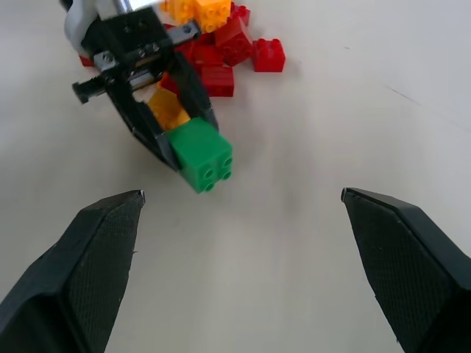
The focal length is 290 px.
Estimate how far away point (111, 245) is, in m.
0.07
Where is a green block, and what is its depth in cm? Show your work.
Pixel: (203, 152)
Edge pixels: (187, 123), (217, 181)
Apparent size = sqrt((217 - 187)**2 + (181 - 123)**2) = 65 px
Physical size ~ 4.6 cm
Distance = focal length * physical size / apparent size = 290 * 4.6 / 65 = 20.5 cm
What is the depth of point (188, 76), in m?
0.21
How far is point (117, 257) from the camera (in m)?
0.08
